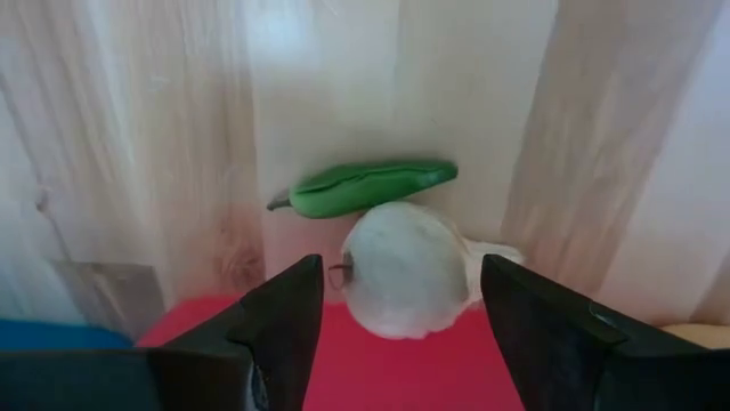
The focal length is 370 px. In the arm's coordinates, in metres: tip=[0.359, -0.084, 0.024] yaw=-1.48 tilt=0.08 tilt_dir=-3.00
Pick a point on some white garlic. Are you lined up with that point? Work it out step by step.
White garlic: at (406, 268)
Going straight down, the gripper lands at: (402, 274)
Gap right in the picture ≈ 0.000 m
Gap up in the picture ≈ 0.004 m
Picture right, in the arm's axes = (cos(yaw), sin(yaw)) = (cos(-1.48), sin(-1.48)) = (0.091, -0.996)
Picture up, in the arm's axes = (-sin(yaw), cos(yaw)) = (0.996, 0.091)
Move = gap right × picture right + gap up × picture up = 0.000 × (0.091, -0.996) + 0.004 × (0.996, 0.091) = (0.004, 0.000) m
New position = tip + move = (0.359, -0.084) + (0.004, 0.000) = (0.363, -0.084) m
Distance to move = √(0.004² + 0.000²) = 0.004 m
Lined up (within 0.02 m)? 0.004 < 0.02, so yes
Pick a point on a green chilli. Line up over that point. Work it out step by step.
Green chilli: at (365, 186)
Going straight down, the gripper lands at: (402, 274)
Gap right in the picture ≈ -0.011 m
Gap up in the picture ≈ 0.022 m
Picture right, in the arm's axes = (cos(yaw), sin(yaw)) = (cos(-1.48), sin(-1.48)) = (0.091, -0.996)
Picture up, in the arm's axes = (-sin(yaw), cos(yaw)) = (0.996, 0.091)
Move = gap right × picture right + gap up × picture up = -0.011 × (0.091, -0.996) + 0.022 × (0.996, 0.091) = (0.021, 0.013) m
New position = tip + move = (0.359, -0.084) + (0.021, 0.013) = (0.380, -0.071) m
Distance to move = √(0.021² + 0.013²) = 0.025 m
Lined up before moving (within 0.02 m)? 0.025 ≥ 0.02, so no
